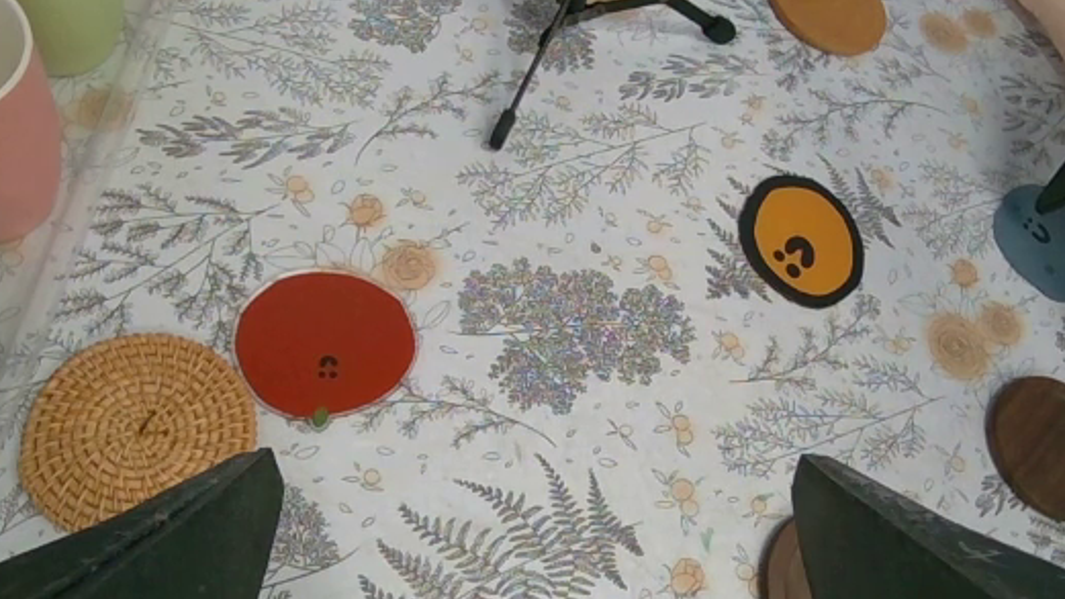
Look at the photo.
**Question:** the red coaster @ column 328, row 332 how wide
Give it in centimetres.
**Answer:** Around 8.4cm, I'd say.

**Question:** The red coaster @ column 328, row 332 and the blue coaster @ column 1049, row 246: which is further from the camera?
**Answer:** It's the blue coaster.

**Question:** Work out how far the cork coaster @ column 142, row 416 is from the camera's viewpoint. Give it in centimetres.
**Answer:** I'd say 39.5cm.

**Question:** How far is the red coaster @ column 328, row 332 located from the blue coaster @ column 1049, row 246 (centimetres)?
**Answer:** 47.6cm or so.

